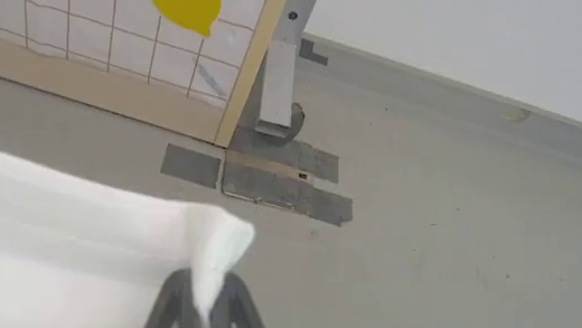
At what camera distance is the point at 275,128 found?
27.21 inches

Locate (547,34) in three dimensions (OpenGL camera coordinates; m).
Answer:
(0.315, 0.158, -0.786)

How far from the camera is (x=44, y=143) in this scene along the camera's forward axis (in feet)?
2.095

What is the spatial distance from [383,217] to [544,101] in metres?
0.298

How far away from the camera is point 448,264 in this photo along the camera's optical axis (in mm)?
747

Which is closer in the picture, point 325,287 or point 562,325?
point 325,287

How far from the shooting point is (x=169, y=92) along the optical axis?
660 mm

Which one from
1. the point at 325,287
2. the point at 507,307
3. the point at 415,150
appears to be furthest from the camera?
the point at 415,150

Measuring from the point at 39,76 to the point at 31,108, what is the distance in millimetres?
41

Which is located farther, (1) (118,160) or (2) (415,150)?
(2) (415,150)

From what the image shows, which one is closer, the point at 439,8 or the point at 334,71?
the point at 439,8

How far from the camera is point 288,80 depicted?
735 mm

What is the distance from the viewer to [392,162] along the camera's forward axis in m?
0.829

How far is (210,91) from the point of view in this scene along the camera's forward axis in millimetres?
653

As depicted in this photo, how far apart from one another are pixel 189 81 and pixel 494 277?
18.21 inches

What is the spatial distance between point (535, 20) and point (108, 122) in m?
0.547

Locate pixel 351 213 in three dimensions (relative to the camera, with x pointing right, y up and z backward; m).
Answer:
(0.078, -0.066, -0.743)

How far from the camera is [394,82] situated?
90.2 centimetres

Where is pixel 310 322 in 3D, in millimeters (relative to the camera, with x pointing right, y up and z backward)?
(23, -178, -620)

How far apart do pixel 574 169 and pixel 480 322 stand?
0.373 metres

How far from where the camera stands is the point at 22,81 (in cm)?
66.5

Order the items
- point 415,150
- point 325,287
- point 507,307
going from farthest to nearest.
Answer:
point 415,150
point 507,307
point 325,287

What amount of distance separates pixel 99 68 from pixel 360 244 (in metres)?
0.386
